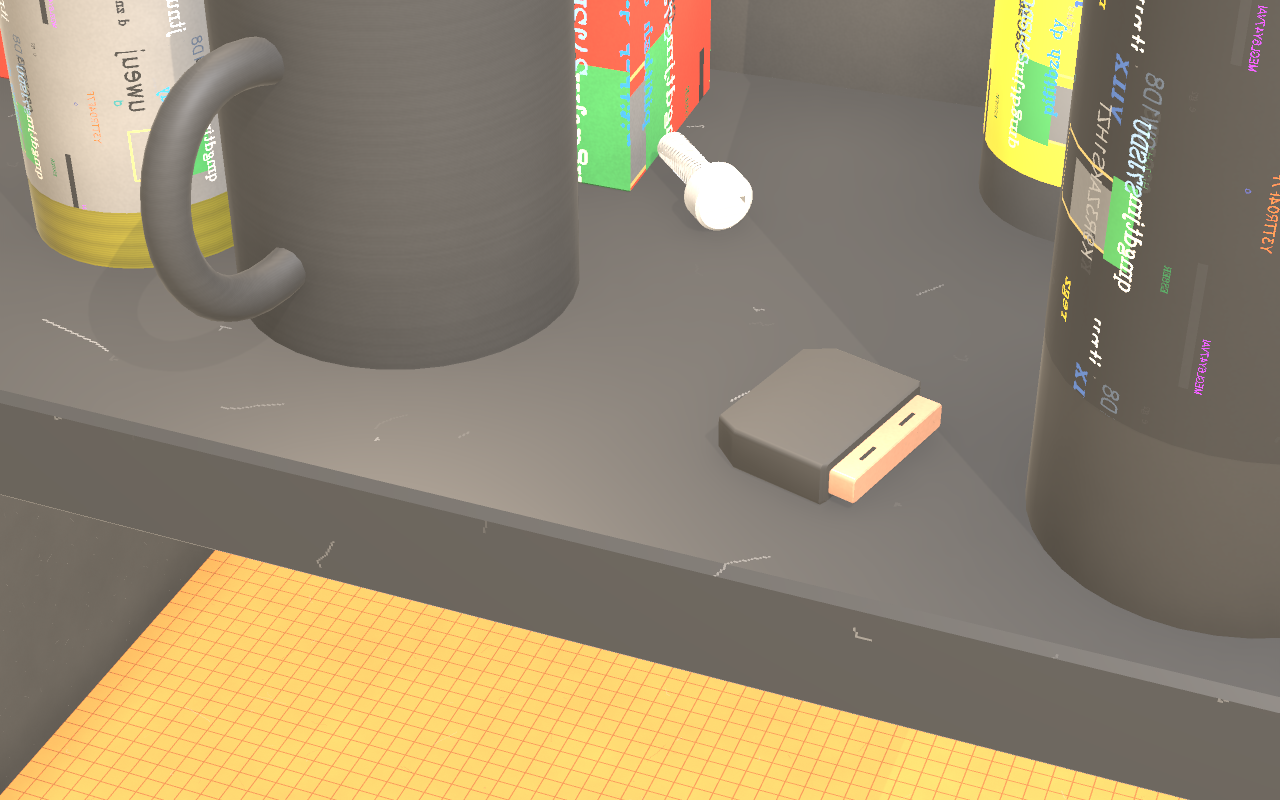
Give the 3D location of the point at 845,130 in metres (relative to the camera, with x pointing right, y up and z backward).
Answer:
(0.053, 0.070, -0.581)

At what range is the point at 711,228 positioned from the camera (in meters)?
0.537

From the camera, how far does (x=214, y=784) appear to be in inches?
55.65

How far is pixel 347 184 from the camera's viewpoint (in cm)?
46.4

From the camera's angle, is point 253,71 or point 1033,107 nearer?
point 253,71

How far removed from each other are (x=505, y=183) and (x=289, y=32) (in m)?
0.056

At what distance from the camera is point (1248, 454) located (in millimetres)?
392

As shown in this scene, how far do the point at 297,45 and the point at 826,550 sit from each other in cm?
14.6

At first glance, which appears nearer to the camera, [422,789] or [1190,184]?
[1190,184]

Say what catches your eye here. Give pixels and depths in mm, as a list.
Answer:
- mug (378, 175): 462 mm
- bolt (707, 184): 530 mm

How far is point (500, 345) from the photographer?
19.46 inches

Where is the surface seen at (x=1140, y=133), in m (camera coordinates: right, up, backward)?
(0.084, 0.045, -0.374)

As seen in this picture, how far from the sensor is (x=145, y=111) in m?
0.503

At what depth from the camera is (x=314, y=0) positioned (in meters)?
0.441

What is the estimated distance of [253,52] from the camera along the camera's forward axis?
1.465ft

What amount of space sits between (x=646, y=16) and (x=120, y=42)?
12.5cm
